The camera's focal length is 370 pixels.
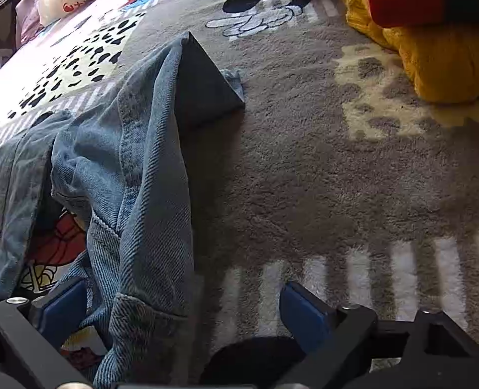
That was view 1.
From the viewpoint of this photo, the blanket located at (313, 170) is 22.9 cm away.
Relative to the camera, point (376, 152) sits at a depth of 21.9 cm.
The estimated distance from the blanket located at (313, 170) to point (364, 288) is 8.5 cm.
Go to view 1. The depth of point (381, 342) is 8.9 cm.
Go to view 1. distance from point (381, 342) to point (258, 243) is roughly 12.6 cm
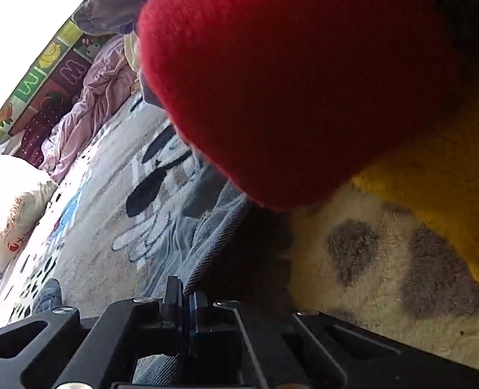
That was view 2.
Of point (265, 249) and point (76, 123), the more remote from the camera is point (76, 123).
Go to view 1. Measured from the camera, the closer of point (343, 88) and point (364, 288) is point (364, 288).
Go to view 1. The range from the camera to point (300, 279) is 18.8 cm.
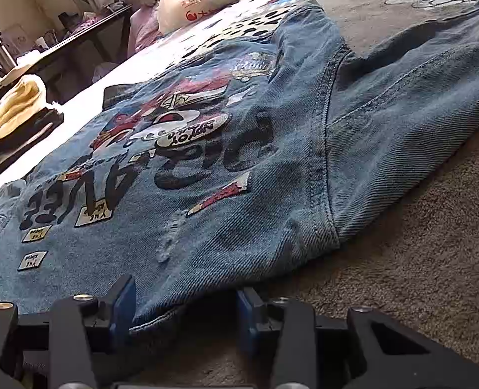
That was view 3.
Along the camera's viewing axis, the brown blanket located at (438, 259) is 11.3 cm out.
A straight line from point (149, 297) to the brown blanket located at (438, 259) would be 11.2 cm long.
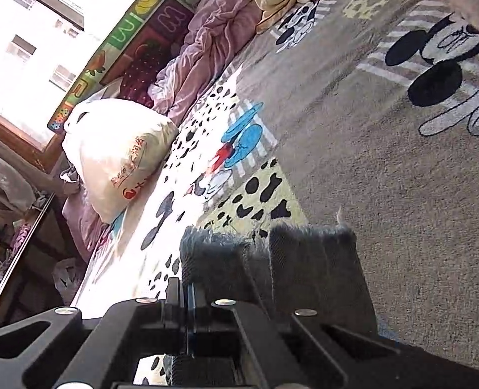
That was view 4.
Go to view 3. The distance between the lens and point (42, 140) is 62.7 cm.
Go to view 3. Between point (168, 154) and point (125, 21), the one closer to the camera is point (168, 154).
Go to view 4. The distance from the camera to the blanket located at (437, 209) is 25.3 cm.
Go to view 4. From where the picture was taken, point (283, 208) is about 41.7 cm away.
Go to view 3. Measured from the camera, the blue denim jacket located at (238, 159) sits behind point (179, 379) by 8.3 cm.
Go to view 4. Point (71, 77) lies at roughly 158.2 cm from the camera.
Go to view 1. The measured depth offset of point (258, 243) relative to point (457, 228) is 4.3 cm.
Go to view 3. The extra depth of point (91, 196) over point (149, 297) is 8.7 cm.
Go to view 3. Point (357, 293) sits 11.8 cm from the camera.
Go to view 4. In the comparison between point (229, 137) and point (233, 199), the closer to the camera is point (233, 199).
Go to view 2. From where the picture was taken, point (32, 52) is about 143.8 cm away.
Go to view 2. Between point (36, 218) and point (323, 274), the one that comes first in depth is point (323, 274).
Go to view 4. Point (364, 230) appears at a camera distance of 30.4 cm.
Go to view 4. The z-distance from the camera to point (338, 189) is 36.3 cm.
